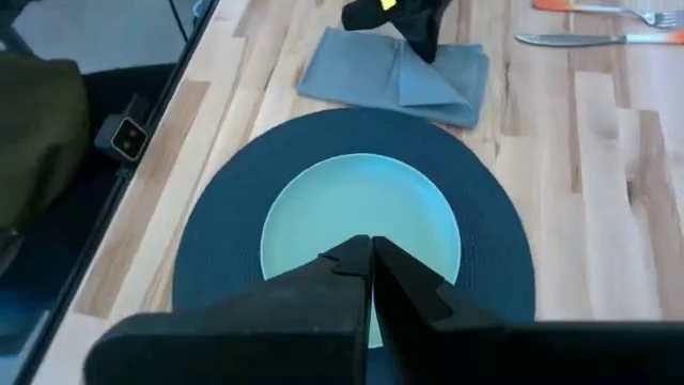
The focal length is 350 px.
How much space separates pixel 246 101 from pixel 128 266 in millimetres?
254

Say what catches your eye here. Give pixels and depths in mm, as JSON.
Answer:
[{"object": "ridge", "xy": [406, 65], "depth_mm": 470}, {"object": "plate", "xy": [358, 214], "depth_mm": 378}]

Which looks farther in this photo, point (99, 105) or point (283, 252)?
point (99, 105)

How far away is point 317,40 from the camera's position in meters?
0.512

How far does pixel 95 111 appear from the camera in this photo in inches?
26.29

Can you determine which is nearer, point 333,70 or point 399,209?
point 399,209

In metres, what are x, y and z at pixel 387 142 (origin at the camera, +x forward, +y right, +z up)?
(0.422, 0.057, 0.061)

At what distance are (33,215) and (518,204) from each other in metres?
0.729

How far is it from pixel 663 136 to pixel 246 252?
49.4cm

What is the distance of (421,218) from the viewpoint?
0.368m

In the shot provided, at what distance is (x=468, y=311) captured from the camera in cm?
6.1

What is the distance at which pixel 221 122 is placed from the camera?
0.466m

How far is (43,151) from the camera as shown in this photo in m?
0.565

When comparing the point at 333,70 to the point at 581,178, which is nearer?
the point at 581,178

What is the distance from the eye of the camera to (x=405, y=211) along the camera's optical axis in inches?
14.72

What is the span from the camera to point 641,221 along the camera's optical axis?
1.171ft

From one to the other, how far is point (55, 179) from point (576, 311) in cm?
77.4

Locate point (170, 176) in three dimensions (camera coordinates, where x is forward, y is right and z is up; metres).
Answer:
(0.438, -0.216, 0.020)
